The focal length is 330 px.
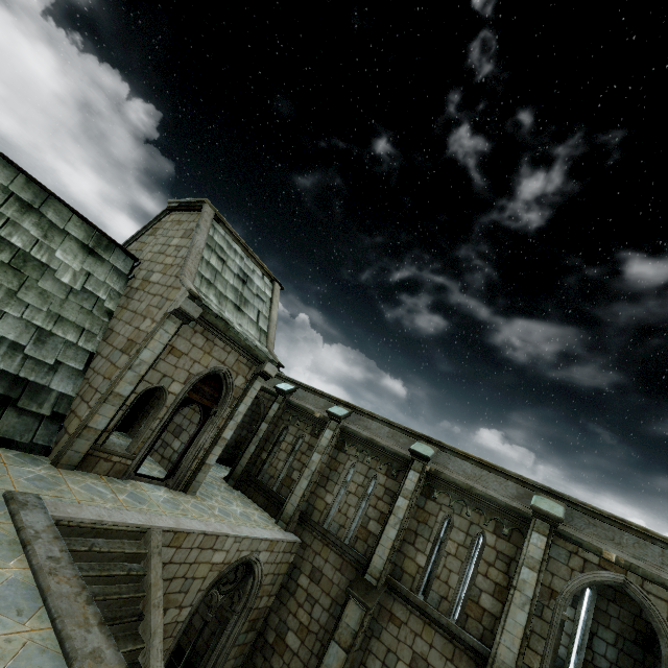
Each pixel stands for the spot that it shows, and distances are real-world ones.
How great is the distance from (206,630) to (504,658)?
32.3 ft

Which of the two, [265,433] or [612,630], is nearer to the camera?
[612,630]

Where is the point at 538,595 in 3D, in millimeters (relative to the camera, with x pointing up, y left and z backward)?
(-6678, -5212, -8531)

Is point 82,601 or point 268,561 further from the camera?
point 268,561

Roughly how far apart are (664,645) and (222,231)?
16.1m

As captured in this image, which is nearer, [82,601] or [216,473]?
[82,601]

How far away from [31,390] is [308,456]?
923 cm

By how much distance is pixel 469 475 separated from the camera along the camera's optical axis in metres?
10.9

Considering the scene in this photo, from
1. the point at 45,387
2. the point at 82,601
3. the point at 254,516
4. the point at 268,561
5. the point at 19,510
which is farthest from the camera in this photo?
the point at 254,516

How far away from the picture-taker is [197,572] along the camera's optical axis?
8508 mm

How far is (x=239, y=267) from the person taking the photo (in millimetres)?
12148

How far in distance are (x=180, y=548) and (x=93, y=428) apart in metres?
3.49

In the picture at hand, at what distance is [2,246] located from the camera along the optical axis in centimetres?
795

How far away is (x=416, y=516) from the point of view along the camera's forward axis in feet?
36.0

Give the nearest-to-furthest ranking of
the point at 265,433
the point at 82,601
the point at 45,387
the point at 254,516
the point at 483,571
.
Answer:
the point at 82,601 → the point at 45,387 → the point at 483,571 → the point at 254,516 → the point at 265,433

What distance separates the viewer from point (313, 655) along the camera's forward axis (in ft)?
33.4

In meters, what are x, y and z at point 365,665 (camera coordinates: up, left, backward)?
(-9.46, -0.91, -9.54)

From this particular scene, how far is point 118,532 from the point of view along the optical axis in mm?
6699

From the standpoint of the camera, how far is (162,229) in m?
12.0

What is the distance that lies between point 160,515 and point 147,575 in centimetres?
145

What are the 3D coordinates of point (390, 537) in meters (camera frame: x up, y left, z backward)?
(-6.45, -1.81, -10.61)

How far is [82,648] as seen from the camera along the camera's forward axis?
11.9ft

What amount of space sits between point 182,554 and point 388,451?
7.06 metres
